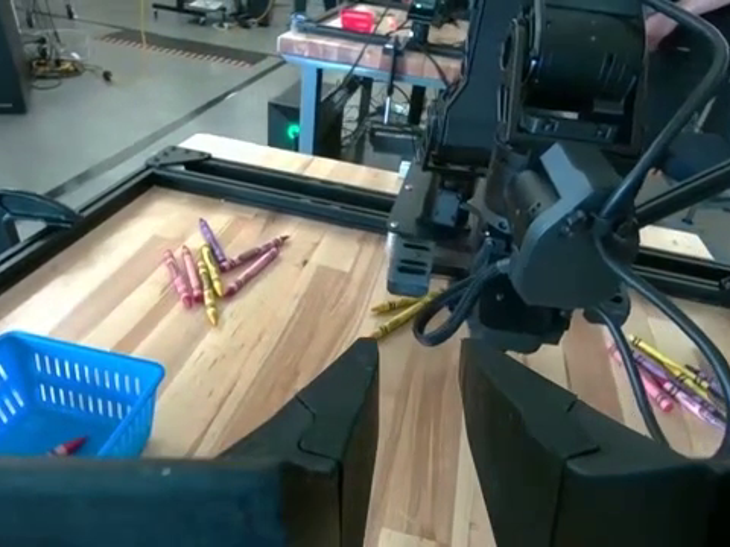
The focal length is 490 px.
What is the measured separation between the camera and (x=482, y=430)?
8.7 cm

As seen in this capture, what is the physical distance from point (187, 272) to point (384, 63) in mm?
1244

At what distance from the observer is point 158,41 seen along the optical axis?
4591 millimetres

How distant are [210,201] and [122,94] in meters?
3.338

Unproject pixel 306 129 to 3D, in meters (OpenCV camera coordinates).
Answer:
(-0.194, -0.479, 1.654)

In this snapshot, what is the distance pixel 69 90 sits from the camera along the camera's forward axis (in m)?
3.355

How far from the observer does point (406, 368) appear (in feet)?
1.365

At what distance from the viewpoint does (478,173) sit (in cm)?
54.1

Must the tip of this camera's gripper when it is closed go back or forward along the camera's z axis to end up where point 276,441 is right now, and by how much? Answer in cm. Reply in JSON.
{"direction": "back", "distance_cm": 4.7}

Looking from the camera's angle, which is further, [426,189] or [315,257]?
[426,189]

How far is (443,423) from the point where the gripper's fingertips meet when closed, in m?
0.284

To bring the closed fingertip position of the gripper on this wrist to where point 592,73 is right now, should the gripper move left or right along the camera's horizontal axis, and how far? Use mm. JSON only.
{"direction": "right", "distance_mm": 109}

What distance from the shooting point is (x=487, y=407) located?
0.085 meters

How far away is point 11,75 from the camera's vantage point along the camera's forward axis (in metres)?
2.856

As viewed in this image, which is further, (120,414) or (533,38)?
(120,414)

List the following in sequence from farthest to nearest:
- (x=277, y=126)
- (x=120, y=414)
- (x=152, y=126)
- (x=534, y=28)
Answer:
(x=152, y=126) → (x=277, y=126) → (x=120, y=414) → (x=534, y=28)

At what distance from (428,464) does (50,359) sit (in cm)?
26.2

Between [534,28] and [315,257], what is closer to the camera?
[534,28]

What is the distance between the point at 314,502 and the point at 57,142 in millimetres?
3203

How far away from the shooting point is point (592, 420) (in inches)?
2.65

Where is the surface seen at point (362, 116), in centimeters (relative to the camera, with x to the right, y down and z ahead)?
(-1.1, -85.5, 268.8)

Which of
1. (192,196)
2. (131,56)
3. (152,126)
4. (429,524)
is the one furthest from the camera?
(131,56)

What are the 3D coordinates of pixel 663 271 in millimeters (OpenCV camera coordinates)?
(350, -3, 564)

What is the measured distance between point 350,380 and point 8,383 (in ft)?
1.120

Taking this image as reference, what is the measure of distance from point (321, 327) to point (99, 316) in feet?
0.622

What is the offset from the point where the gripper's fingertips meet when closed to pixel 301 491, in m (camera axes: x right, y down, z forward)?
(-0.018, -0.003, -0.070)

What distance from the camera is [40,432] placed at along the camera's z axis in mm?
327
